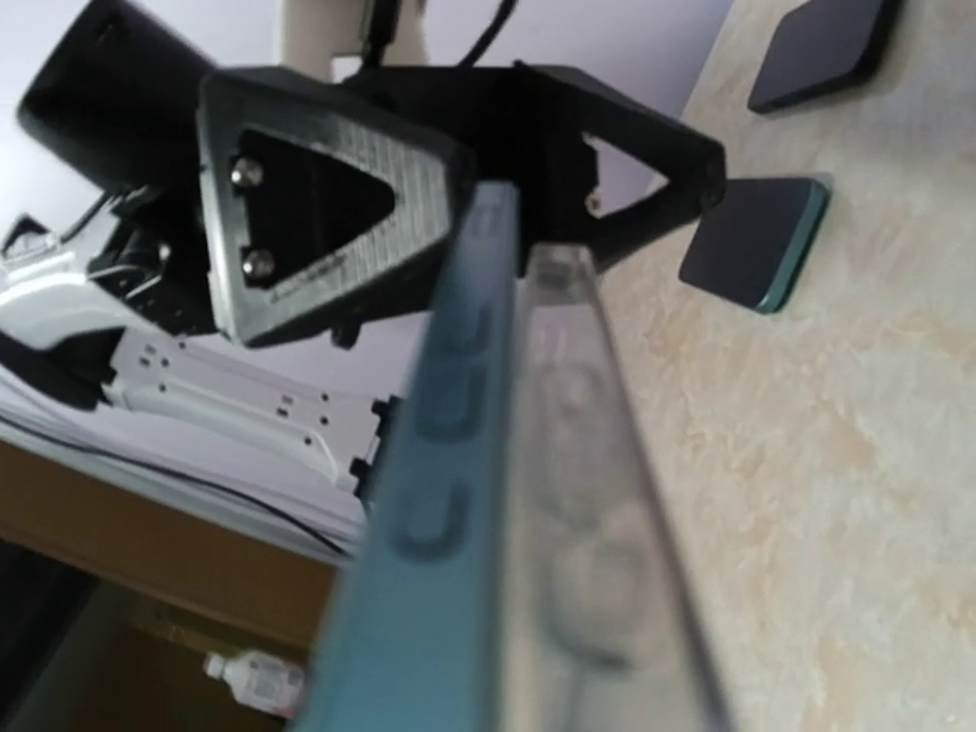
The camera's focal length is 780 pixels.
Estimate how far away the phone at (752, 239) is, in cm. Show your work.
True size ≈ 7.0 cm
Endpoints: (726, 299), (780, 178)
Size in pixels = √((780 - 726)² + (299 - 178)²) = 133 px
Depth = focal length · true size / size in pixels = 780 · 7.0 / 133 = 41.1 cm
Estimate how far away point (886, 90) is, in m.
0.324
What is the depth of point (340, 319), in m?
0.164
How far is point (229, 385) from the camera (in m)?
0.529
